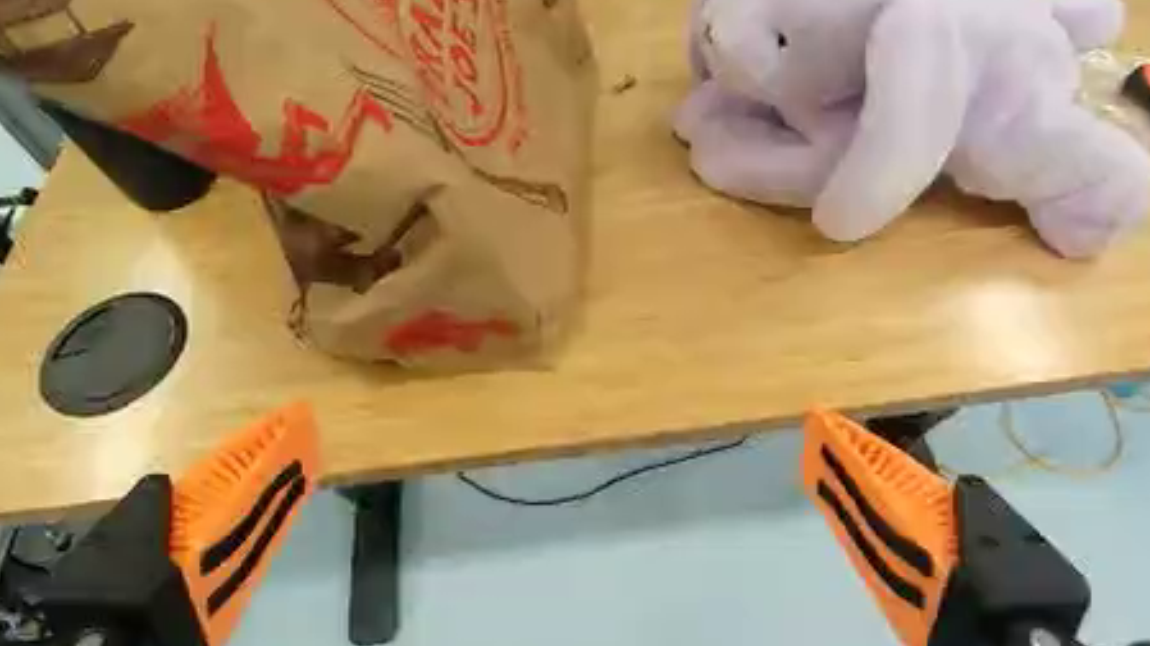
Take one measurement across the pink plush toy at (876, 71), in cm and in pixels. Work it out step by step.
True span ≈ 23.8 cm
Edges: (692, 41), (1078, 105)
Span in pixels = √((1078 − 692)² + (105 − 41)²) = 391 px
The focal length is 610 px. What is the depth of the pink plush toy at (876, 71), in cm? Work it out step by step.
Depth = focal length × true span / span in pixels = 610 × 23.8 / 391 = 37.1 cm
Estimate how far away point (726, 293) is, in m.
0.411
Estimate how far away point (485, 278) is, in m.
0.296
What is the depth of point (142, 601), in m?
0.108
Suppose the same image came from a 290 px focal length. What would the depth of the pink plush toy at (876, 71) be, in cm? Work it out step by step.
Depth = focal length × true span / span in pixels = 290 × 23.8 / 391 = 17.7 cm
